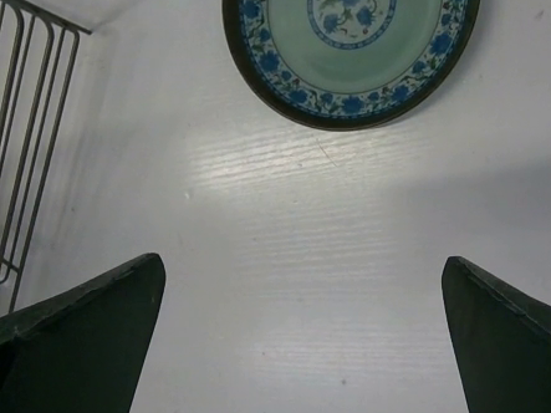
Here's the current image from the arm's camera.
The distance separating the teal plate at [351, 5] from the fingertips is 19 cm.
